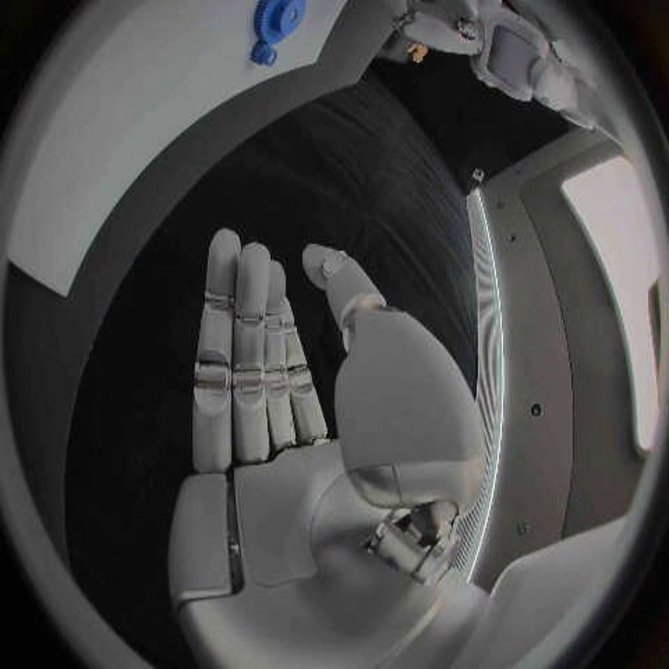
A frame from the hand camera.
### Checking: how far is point [360, 162] from my camera right now? Measure in centimetres. Number only.
88.1

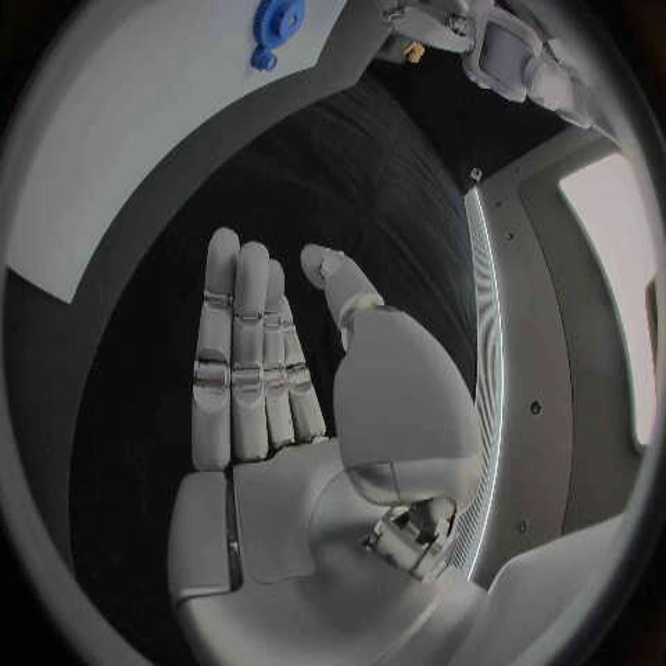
### Checking: how far is point [430, 167] from my camera right now? Measure in centimetres. Number only.
151.7

